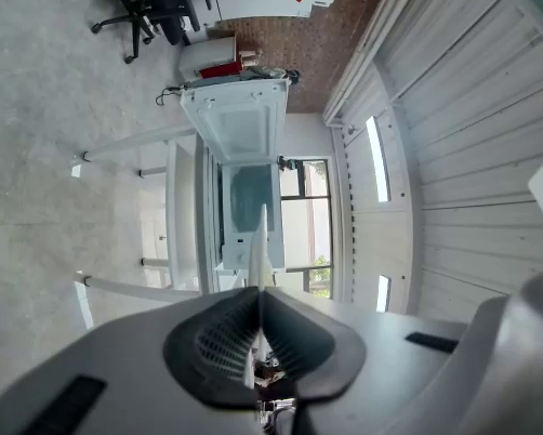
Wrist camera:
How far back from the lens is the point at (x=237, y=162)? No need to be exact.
about 0.6 m

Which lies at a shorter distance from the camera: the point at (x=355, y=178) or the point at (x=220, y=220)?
the point at (x=220, y=220)

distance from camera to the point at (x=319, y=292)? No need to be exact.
about 3.3 m

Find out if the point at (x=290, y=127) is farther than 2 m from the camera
yes

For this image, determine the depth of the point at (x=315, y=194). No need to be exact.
about 3.3 m

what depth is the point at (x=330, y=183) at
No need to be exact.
about 3.3 m

